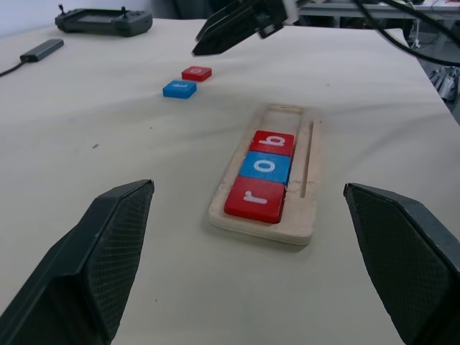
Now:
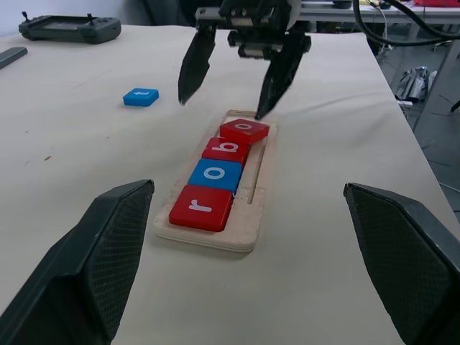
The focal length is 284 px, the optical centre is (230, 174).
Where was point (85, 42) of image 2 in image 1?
[118, 34]
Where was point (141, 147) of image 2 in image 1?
[186, 138]
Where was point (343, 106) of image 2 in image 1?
[385, 103]
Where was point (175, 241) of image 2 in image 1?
[230, 232]
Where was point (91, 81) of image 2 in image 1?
[128, 73]
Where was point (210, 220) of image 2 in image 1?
[265, 212]
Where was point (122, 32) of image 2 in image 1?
[153, 25]
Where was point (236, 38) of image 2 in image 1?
moved
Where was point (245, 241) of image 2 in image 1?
[303, 234]
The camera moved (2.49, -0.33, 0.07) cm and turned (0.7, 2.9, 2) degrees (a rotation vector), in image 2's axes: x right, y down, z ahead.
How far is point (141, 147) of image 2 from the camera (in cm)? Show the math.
Match in image 1: (186, 138)
Lens distortion: small
With the camera's turn undone = (186, 138) rotated by (-0.7, -2.9, -2) degrees = (170, 143)
Disparity in x = 170 - 141 = 29 px
Pixels from centre = 170 - 230 = -60 px
Depth = (focal length · move right - pixels from centre · move ahead) / disparity = (284 · 2.49 - (-60) · 0.07) / 29 = (707.16 - (-4.2)) / 29 = 711.36 / 29 = 24.5 cm
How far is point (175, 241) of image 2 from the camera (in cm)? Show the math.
Match in image 1: (230, 232)
Lens distortion: small
With the camera's turn undone = (230, 232) rotated by (-0.7, -2.9, -2) degrees = (218, 236)
Disparity in x = 218 - 175 = 43 px
Pixels from centre = 218 - 230 = -12 px
Depth = (focal length · move right - pixels from centre · move ahead) / disparity = (284 · 2.49 - (-12) · 0.07) / 43 = (707.16 - (-0.84)) / 43 = 708 / 43 = 16.5 cm
